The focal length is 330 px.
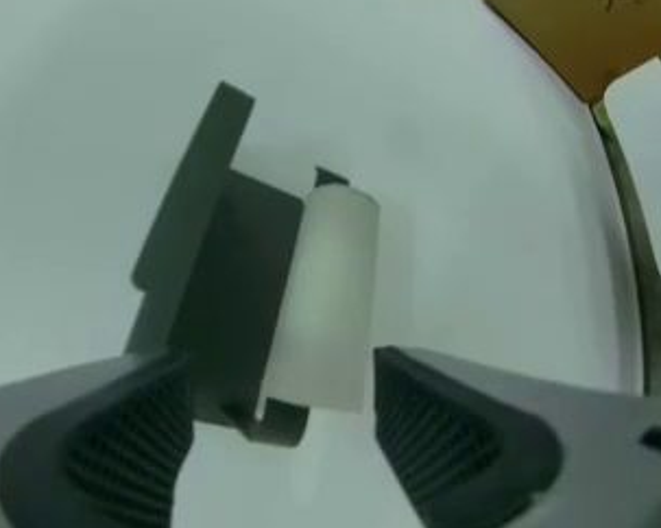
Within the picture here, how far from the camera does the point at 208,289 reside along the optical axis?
207 mm

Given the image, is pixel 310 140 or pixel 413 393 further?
pixel 310 140

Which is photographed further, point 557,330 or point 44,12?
point 557,330

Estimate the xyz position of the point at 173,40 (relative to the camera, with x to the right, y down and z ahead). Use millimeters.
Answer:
(-132, -184, 214)

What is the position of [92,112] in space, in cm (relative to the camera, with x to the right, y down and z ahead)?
(-16.6, -9.9, 17.7)

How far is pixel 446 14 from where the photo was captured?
48.7cm

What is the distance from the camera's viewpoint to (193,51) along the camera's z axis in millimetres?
223

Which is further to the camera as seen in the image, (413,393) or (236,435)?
(236,435)

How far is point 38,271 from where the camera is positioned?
15.3 cm

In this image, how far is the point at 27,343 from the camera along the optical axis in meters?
0.146

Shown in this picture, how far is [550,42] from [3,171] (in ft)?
3.566

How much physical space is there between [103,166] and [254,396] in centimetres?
18.1

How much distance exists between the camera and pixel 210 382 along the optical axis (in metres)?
0.199

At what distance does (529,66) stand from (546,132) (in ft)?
0.701

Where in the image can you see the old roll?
[328,297]

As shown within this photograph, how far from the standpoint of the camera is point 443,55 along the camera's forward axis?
43.3 cm

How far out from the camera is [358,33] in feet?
1.110

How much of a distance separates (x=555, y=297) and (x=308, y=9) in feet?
1.717
